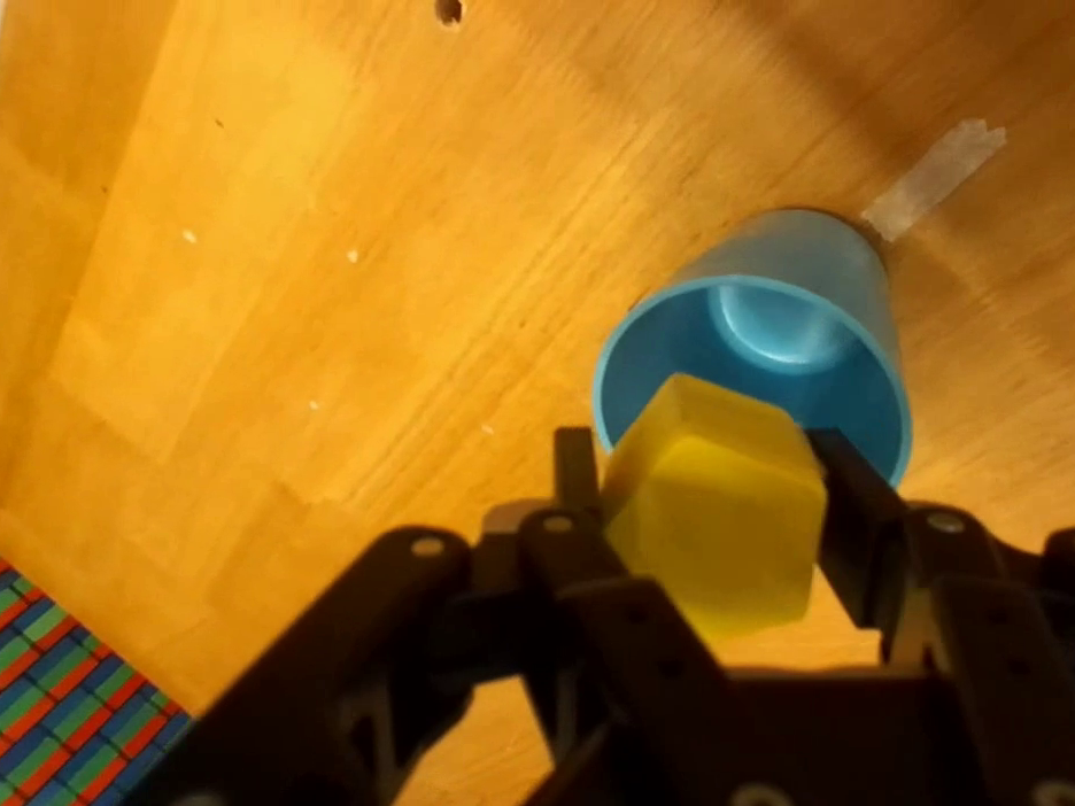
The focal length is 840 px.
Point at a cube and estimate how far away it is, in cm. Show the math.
Pixel: (721, 524)
Opposite edges: (633, 422), (810, 586)
Size in pixels = sqrt((810 - 633)^2 + (586 - 422)^2) = 241 px
Actual size ≈ 4.4 cm
Distance from the camera = focal length * actual size / size in pixels = 840 * 4.4 / 241 = 15.3 cm
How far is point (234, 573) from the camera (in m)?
0.498
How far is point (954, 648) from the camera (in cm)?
9.1
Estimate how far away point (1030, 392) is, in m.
0.263
